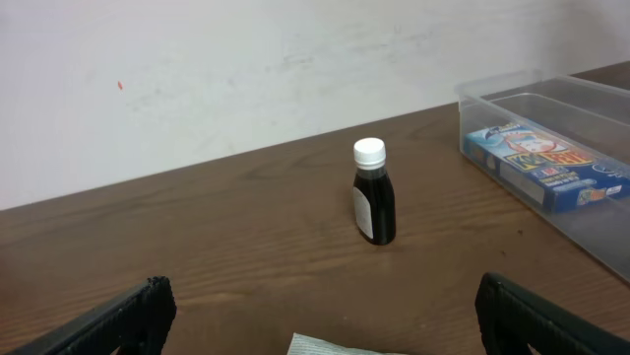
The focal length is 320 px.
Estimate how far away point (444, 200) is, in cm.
39.2
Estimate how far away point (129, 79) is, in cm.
51.8
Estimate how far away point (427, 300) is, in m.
0.279
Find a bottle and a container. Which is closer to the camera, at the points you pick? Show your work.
Bottle: pixel (372, 191), depth ≈ 31.3 cm
Container: pixel (522, 105), depth ≈ 44.7 cm
Depths: 31.3 < 44.7
Answer: bottle
